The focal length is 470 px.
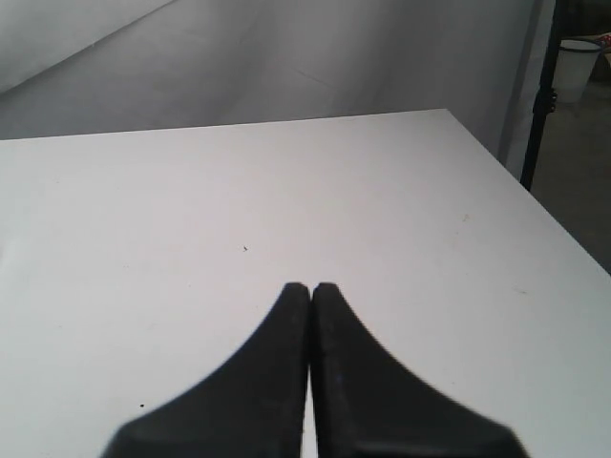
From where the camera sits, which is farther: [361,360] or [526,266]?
[526,266]

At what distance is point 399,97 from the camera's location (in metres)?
0.919

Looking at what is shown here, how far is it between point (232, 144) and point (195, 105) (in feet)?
1.098

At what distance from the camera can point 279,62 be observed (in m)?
0.880

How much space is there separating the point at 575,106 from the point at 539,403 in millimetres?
2750

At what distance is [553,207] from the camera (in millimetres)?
1791

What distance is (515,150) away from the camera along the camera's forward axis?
1.015 meters

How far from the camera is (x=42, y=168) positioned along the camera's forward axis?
1.852 feet

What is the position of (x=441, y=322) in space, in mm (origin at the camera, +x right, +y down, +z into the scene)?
(103, 84, 355)

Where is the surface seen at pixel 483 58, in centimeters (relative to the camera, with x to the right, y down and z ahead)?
(33.7, -28.5, 89.3)

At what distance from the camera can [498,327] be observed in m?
0.349

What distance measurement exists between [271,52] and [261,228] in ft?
1.686

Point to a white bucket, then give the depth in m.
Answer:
[579,67], 2.583 m

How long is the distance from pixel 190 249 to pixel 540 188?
5.944ft

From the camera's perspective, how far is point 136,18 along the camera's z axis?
806 mm

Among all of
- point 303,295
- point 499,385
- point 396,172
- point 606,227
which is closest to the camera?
point 303,295

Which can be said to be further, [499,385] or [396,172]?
[396,172]

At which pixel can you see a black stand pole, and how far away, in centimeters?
(546, 85), 92.0 centimeters

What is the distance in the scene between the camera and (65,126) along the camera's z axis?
0.879 metres
